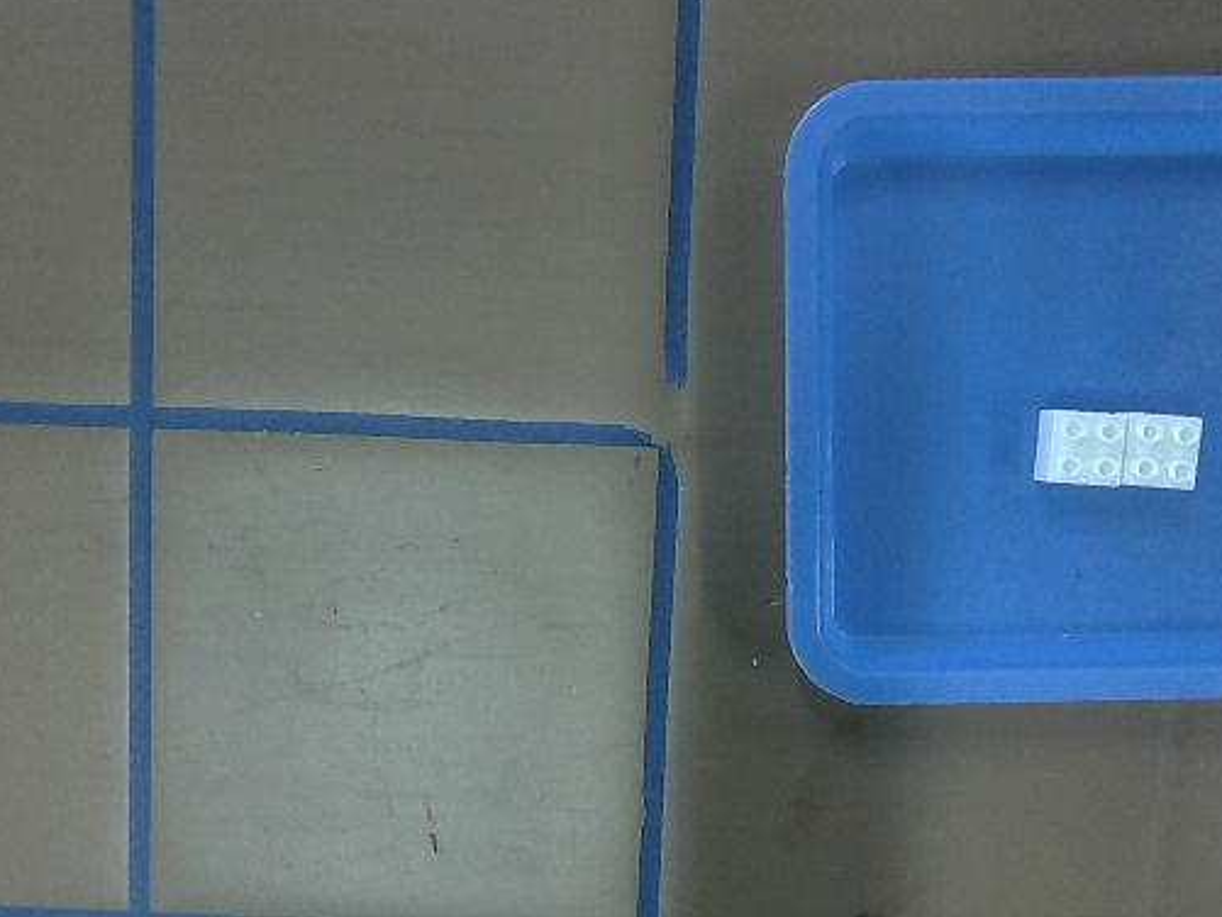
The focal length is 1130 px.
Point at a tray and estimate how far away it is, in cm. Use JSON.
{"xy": [1015, 247], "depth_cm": 50.9}
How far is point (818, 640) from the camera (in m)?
0.496
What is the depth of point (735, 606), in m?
0.526
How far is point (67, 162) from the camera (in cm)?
50.6
